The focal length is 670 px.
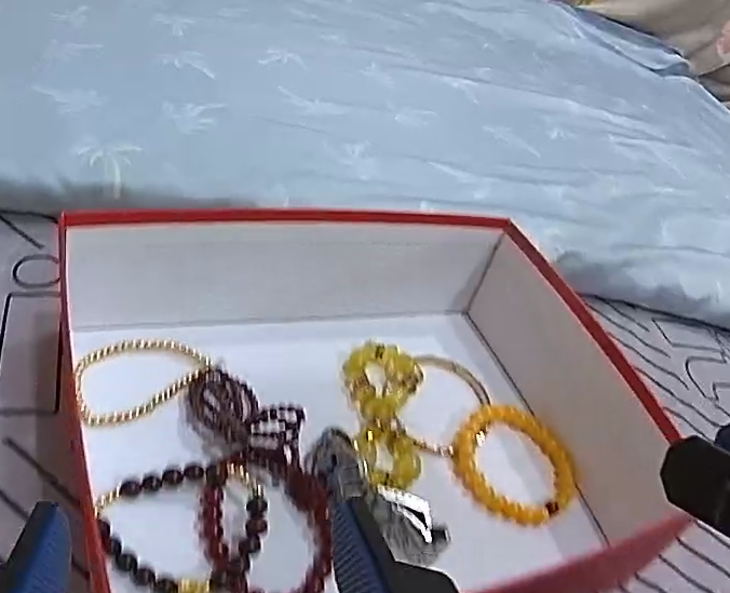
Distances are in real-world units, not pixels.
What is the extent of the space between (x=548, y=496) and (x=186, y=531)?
0.17 m

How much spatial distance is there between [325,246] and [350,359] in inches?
2.13

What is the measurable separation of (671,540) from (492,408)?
110 millimetres

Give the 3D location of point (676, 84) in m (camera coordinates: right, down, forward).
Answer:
(0.577, -0.374, 1.061)

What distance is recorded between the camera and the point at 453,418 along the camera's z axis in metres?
0.31

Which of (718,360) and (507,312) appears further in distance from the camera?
(718,360)

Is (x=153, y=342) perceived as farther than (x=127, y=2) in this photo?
No

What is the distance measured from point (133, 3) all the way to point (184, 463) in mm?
485

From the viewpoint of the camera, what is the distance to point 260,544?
216mm

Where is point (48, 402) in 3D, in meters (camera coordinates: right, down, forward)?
(-0.127, 0.043, 0.245)

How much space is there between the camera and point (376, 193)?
0.39 meters

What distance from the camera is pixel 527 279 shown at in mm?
339

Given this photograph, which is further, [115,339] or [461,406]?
[461,406]

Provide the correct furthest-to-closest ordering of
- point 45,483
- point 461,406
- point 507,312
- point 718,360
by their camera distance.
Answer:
point 718,360
point 507,312
point 461,406
point 45,483

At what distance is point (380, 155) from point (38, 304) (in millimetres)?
241

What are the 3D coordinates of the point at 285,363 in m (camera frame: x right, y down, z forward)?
(-0.037, 0.031, 0.306)

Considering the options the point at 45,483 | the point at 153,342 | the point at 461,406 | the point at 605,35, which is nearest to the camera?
the point at 45,483

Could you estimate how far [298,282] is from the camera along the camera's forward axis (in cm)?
31.7

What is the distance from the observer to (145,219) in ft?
0.86

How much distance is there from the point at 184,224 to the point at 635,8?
44.47 inches

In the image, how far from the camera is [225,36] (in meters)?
0.54

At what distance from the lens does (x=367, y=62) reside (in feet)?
1.92

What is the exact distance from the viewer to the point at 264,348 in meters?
0.31
